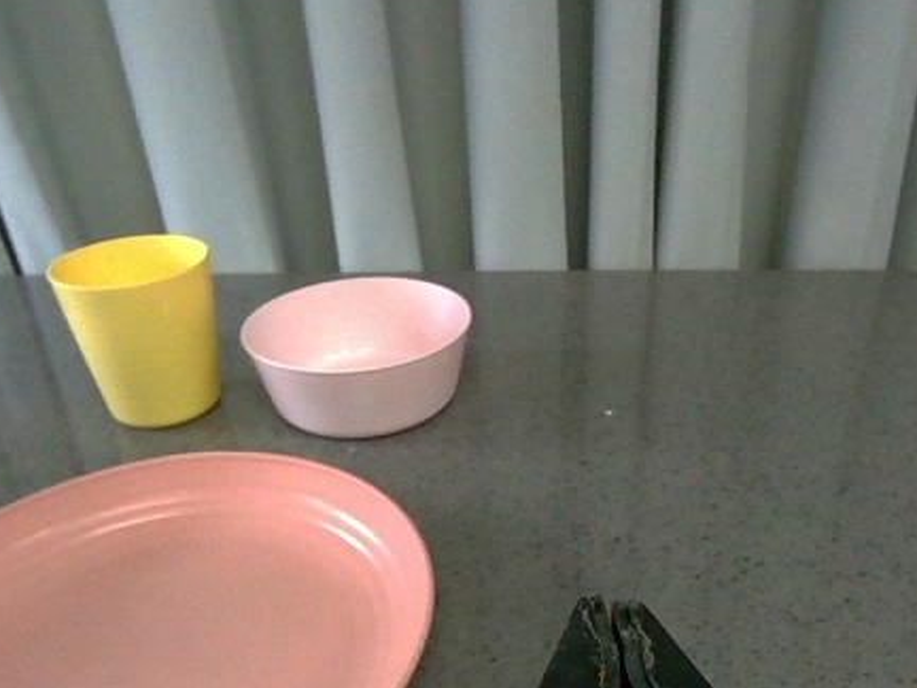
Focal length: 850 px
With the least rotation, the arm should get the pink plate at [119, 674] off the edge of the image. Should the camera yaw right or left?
right
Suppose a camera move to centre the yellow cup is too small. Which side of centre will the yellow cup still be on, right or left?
left
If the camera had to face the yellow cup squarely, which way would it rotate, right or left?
left
